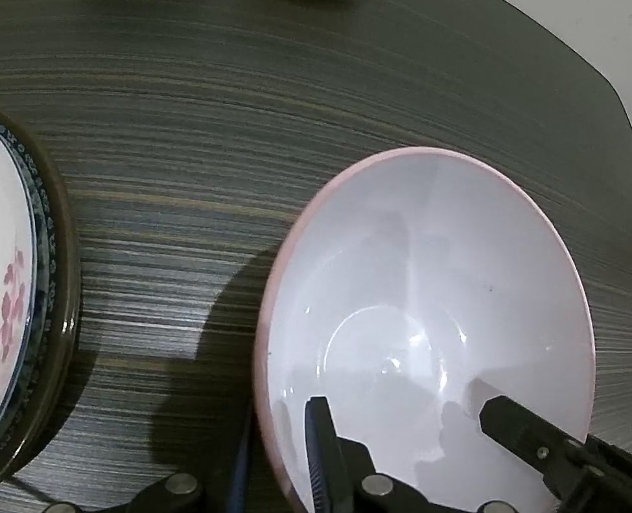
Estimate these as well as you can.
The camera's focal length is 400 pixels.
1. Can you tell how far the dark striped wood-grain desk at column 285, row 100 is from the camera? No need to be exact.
21 cm or so.
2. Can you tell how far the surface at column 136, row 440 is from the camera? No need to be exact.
13 cm or so.
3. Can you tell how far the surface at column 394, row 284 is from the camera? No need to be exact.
18 cm or so.
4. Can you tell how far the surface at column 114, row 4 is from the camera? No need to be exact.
19 cm or so.
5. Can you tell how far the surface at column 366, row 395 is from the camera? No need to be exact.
17 cm or so.
